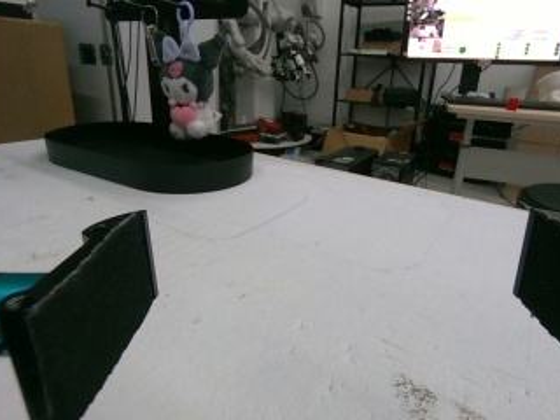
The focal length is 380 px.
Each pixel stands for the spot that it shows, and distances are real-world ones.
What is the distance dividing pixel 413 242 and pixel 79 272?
0.893 ft

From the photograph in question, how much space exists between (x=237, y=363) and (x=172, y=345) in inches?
1.36

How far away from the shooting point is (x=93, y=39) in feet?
6.458

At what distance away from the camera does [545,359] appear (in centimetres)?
18.1

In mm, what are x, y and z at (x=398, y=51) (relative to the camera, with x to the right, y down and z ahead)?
(837, -1120, 2650)

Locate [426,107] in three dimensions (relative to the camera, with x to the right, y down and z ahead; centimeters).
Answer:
(111.3, -77.8, 284.4)

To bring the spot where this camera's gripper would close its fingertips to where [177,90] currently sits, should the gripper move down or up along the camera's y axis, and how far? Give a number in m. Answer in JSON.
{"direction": "up", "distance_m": 0.151}

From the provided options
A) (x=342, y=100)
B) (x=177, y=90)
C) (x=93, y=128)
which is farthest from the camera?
(x=342, y=100)

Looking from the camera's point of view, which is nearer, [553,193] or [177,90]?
[177,90]

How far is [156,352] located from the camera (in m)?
0.183

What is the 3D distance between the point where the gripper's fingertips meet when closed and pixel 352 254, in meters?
0.172

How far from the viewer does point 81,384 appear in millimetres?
65

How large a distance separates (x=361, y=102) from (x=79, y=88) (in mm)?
1950

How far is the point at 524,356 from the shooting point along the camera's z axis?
18.3 cm

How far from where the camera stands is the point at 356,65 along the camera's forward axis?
3087mm

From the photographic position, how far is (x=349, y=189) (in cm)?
41.3

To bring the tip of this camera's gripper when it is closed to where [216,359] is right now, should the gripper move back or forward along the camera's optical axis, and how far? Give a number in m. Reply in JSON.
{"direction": "forward", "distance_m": 0.067}

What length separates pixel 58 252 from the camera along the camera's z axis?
0.271 metres

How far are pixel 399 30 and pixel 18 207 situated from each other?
299.6 cm

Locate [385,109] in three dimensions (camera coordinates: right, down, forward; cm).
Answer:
(84.7, -80.2, 299.9)

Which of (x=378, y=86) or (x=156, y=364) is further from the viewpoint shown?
(x=378, y=86)

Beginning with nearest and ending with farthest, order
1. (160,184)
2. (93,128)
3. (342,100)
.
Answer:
(160,184)
(93,128)
(342,100)

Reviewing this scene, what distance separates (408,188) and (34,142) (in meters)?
0.544

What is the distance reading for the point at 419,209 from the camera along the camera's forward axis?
1.198ft

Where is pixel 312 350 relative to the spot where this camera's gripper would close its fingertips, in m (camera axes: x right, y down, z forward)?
(0.003, 0.060, 0.073)

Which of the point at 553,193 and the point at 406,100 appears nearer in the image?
the point at 553,193

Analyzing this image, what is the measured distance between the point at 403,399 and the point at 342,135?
246.9 cm
